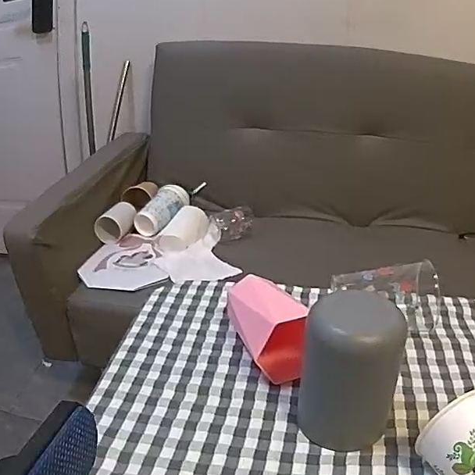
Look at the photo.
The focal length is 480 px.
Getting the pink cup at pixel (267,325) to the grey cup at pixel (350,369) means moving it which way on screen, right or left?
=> Right
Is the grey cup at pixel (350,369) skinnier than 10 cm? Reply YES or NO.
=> YES
